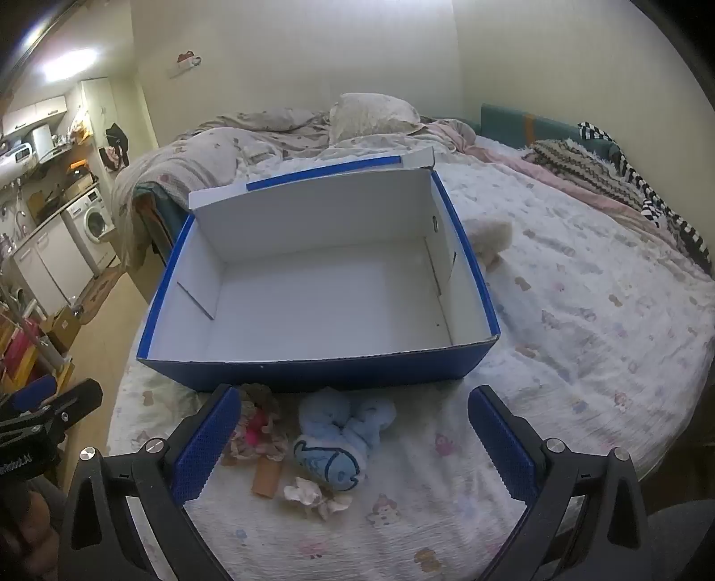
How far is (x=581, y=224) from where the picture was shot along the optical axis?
0.481 metres

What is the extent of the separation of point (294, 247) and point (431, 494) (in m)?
0.368

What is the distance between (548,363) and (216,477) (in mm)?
393

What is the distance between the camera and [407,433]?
0.811 ft

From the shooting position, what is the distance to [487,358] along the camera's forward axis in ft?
0.950

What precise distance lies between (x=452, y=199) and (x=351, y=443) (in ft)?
1.933

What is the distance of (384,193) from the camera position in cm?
33.3

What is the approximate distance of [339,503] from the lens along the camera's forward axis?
0.631ft

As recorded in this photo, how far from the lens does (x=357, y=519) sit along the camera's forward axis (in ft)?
0.617

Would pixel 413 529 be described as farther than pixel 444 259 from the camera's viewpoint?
No

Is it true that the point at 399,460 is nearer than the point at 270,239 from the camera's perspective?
Yes

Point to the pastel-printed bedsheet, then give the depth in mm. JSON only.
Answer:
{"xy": [581, 322], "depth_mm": 285}

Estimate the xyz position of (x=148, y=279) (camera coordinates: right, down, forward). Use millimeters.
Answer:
(-833, -120, 870)

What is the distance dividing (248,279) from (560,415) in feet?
1.489

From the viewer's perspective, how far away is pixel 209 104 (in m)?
1.164

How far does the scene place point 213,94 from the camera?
112.5 centimetres

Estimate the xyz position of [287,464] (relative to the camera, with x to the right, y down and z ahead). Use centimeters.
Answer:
(-6.7, 15.1, 23.3)

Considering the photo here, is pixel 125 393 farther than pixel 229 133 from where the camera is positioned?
No
